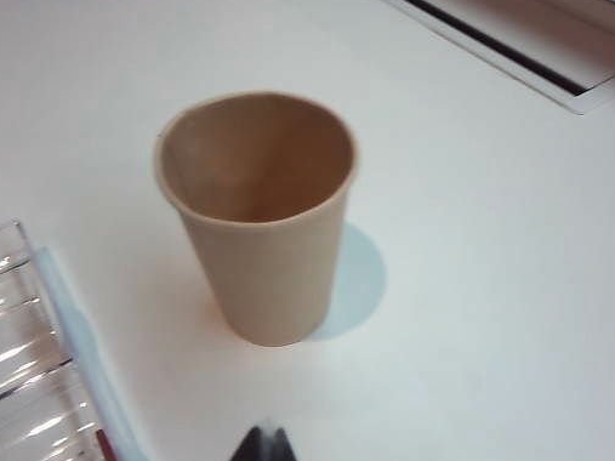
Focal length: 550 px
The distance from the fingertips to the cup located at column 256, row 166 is 15.7 cm.
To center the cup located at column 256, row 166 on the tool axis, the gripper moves 2.1 cm to the left and 2.6 cm down.
